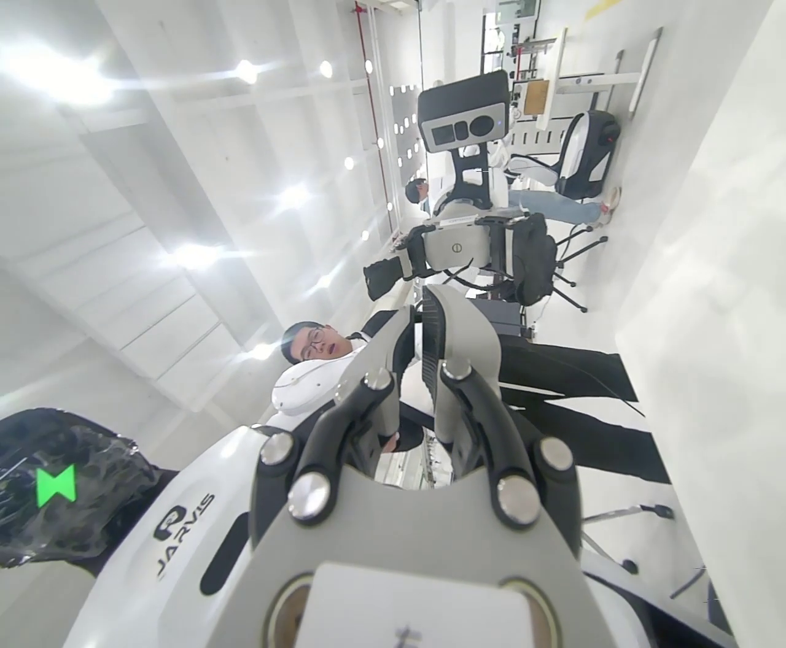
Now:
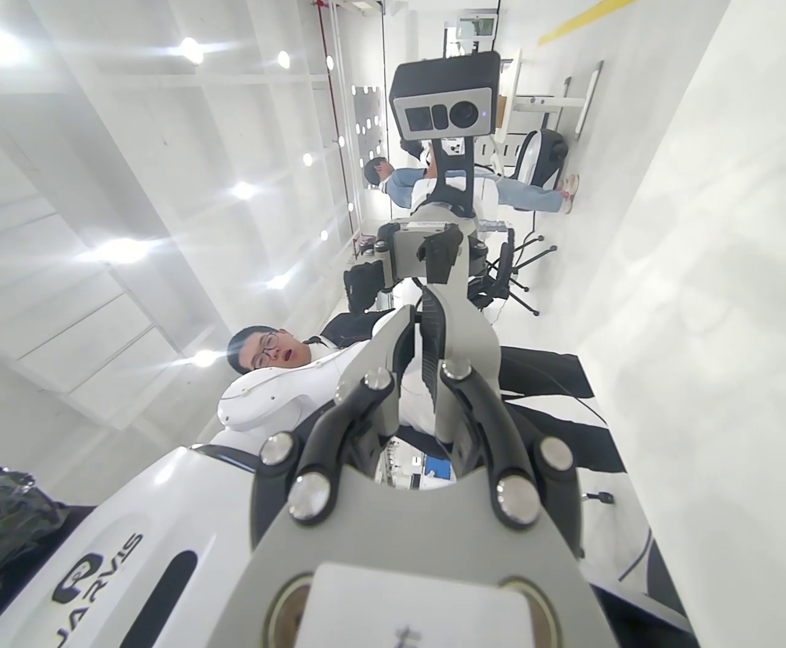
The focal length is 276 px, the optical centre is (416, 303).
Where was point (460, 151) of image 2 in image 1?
[476, 152]
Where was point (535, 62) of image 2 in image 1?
[582, 38]
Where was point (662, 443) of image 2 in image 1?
[707, 449]
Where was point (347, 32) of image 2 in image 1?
[385, 35]
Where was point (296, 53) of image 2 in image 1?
[338, 61]
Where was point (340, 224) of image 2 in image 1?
[380, 223]
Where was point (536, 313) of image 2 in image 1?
[584, 309]
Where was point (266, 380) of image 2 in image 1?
[311, 370]
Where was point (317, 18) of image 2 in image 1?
[356, 24]
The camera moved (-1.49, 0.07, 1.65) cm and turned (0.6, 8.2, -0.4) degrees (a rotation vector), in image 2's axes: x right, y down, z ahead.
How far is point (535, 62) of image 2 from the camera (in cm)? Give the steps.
Match in image 1: (582, 38)
Lens distortion: small
Corrected for the turn = (582, 38) rotated by (-0.6, -8.2, 0.4) degrees = (533, 63)
Parallax in x = 533 - 535 = -2 px, too small to triangulate
Estimated depth ≈ 378.5 cm
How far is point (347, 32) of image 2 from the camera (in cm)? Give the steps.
Match in image 1: (385, 35)
Lens distortion: small
Corrected for the turn = (385, 35) rotated by (-0.6, -8.2, 0.4) degrees = (347, 33)
Parallax in y = 33 - 32 = 1 px, too small to triangulate
Estimated depth ≈ 509.0 cm
